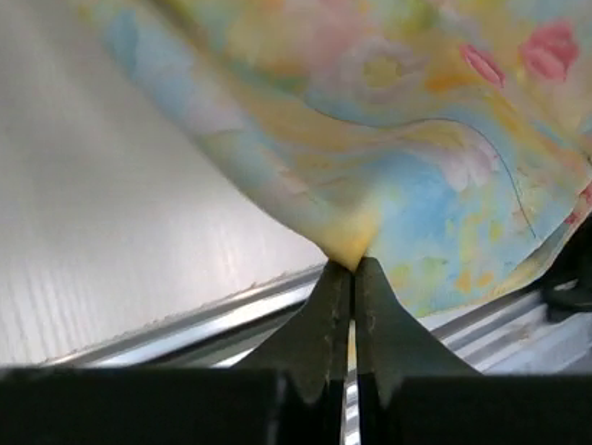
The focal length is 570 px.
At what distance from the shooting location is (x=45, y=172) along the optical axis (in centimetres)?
24.4

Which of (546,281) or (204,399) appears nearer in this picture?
(204,399)

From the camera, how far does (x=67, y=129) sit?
0.245 m

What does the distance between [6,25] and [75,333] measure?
13.0cm

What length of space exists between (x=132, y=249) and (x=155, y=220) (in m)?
0.017

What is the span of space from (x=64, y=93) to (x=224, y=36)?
0.070 meters

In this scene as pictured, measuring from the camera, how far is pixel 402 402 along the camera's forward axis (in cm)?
3.6

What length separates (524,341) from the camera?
0.415 m

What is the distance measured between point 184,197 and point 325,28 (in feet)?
0.340

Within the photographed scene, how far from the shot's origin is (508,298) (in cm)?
40.7

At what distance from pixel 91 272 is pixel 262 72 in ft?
0.379

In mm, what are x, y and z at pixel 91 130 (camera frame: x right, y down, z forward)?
(-87, -39, 250)

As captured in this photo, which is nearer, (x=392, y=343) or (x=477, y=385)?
(x=477, y=385)

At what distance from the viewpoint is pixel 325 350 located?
88 mm

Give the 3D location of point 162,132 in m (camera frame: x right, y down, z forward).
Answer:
(-0.060, -0.041, 0.263)

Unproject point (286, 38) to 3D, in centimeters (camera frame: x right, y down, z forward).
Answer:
(-0.4, -8.3, 25.3)

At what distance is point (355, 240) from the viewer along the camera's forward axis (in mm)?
144

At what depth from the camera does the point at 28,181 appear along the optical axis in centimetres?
24.1

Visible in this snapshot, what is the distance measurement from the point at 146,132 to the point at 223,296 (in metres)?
0.091

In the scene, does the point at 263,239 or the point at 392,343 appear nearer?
the point at 392,343

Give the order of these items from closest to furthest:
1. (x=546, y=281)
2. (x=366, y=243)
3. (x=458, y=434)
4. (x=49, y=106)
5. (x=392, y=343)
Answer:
(x=458, y=434) → (x=392, y=343) → (x=366, y=243) → (x=49, y=106) → (x=546, y=281)

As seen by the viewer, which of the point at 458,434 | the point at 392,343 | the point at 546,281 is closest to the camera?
the point at 458,434

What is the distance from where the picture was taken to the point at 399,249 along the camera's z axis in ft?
0.534
